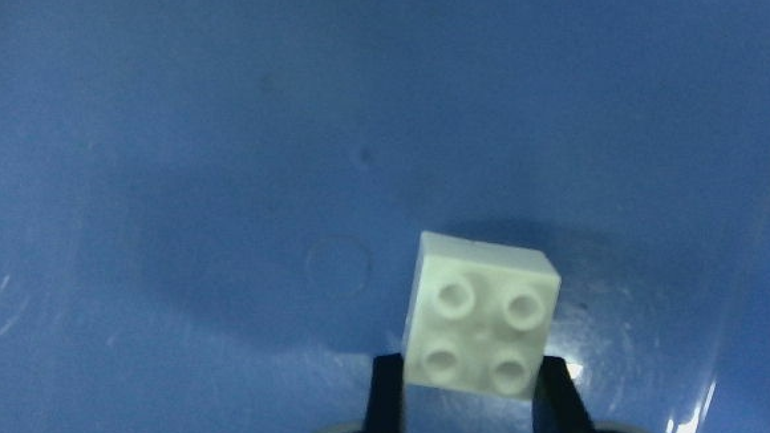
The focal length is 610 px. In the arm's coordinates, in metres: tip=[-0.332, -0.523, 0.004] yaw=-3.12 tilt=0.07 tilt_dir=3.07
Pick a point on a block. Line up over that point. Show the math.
Block: at (483, 298)
Where the gripper would land: (471, 376)
Gap right in the picture ≈ 0.000 m
Gap up in the picture ≈ 0.029 m
Picture right, in the arm's axes = (cos(yaw), sin(yaw)) = (cos(-3.12), sin(-3.12)) = (-1.000, -0.022)
Picture up, in the arm's axes = (-sin(yaw), cos(yaw)) = (0.022, -1.000)
Move = gap right × picture right + gap up × picture up = 0.000 × (-1.000, -0.022) + 0.029 × (0.022, -1.000) = (0.001, -0.029) m
Target = tip + move = (-0.332, -0.523) + (0.001, -0.029) = (-0.331, -0.552) m
Length of the move = √(0.001² + (-0.029)²) = 0.029 m
Lined up before moving (within 0.02 m)? 0.029 ≥ 0.02, so no
